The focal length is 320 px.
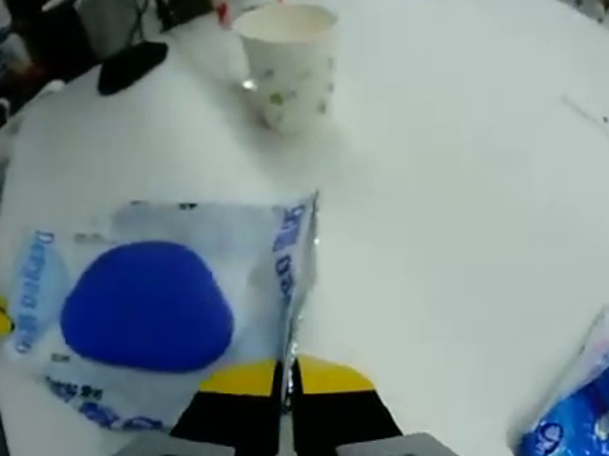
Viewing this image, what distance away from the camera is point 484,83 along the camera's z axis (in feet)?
0.846

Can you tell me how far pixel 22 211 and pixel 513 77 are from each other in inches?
20.25

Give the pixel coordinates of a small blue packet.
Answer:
[605,429]

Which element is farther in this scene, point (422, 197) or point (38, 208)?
point (38, 208)

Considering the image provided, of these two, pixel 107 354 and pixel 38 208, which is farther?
pixel 38 208

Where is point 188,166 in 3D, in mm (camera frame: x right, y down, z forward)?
(-84, -44, 223)

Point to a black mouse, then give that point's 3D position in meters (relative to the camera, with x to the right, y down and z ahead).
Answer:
(132, 64), at (-0.204, -0.196, 0.313)

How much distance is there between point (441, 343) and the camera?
0.143 metres

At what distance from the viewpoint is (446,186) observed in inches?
7.65

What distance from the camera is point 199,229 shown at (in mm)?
180

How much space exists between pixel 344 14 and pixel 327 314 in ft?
1.279

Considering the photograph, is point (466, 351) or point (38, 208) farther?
point (38, 208)

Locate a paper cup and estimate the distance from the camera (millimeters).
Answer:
(287, 63), 173 millimeters

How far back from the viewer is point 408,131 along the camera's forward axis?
0.224 m

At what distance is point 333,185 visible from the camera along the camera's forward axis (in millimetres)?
202

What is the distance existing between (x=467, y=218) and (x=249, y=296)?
134 millimetres

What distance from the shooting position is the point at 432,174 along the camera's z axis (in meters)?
0.200

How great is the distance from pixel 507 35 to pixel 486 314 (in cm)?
40.4

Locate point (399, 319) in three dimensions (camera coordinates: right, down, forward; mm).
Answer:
(47, 45, 152)

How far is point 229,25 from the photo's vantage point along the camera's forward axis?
0.696 ft
